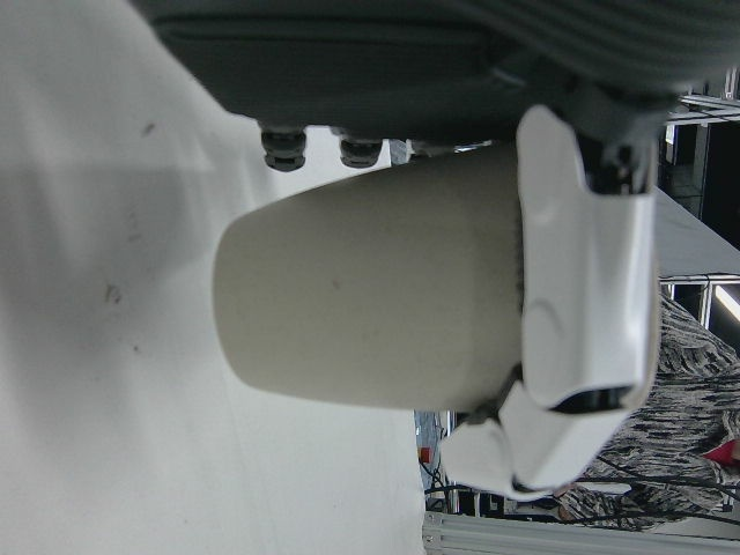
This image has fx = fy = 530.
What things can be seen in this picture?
Robot hand, off-white cup, pale surface, cables, metal framing, patterned fabric
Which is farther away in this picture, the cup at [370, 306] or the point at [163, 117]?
the point at [163, 117]
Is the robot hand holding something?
Yes, its white fingers are wrapped around an object.
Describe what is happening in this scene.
A robot hand with white and dark grey parts is gripping a plain off-white cup-shaped object over a pale, slightly marked surface. The view looks turned on its side, with cables, metal framing and a black-and-white patterned fabric in the background.
